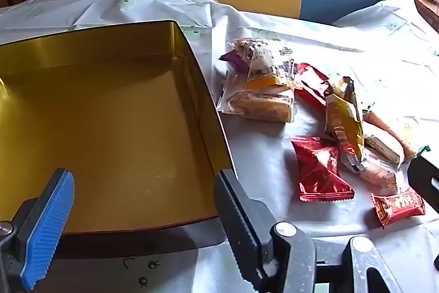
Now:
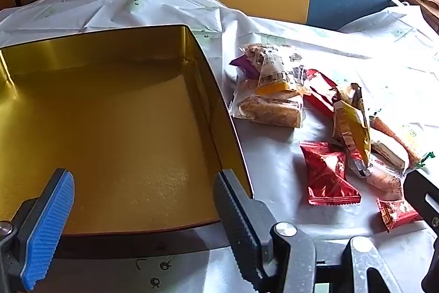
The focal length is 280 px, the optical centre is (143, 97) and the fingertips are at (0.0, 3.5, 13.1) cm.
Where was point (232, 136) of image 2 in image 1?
[220, 132]
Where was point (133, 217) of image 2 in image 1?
[122, 215]
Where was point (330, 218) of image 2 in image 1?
[323, 214]
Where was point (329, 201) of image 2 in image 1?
[321, 197]
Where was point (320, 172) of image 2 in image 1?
[312, 168]
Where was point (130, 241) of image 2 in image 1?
[116, 240]
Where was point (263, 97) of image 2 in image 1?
[252, 92]
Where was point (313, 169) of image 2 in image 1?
[304, 164]
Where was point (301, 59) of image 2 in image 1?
[291, 53]
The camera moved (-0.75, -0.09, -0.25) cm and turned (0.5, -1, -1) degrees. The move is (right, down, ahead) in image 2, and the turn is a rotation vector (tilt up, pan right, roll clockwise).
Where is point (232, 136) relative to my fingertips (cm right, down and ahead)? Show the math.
Same point in image 1: (220, 132)
Lens distortion: small
Corrected for the turn = (220, 132) rotated by (-0.5, 1, 1) degrees = (225, 136)
Shift in x = 225 - 232 = -7 px, too small to triangulate
Depth: about 20.1 cm
Right of the camera: about 6.7 cm
Down from the camera: about 2.9 cm
Offset = (right, down, depth) - fingertips = (6.7, 2.9, 20.1) - (0.0, 3.5, 13.1) = (6.7, -0.6, 7.0) cm
Between the fingers? no
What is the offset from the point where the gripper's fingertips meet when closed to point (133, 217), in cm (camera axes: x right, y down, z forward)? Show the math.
Same point in image 1: (122, 215)
Lens distortion: small
Corrected for the turn = (122, 215) rotated by (-0.5, 1, 1) degrees = (125, 217)
Shift in x = 125 - 133 = -8 px, too small to triangulate
Depth: about 21.0 cm
Right of the camera: about -0.8 cm
Down from the camera: about 9.5 cm
Offset = (right, down, depth) - fingertips = (-0.8, 9.5, 21.0) - (0.0, 3.5, 13.1) = (-0.8, 6.0, 7.9) cm
Between the fingers? no
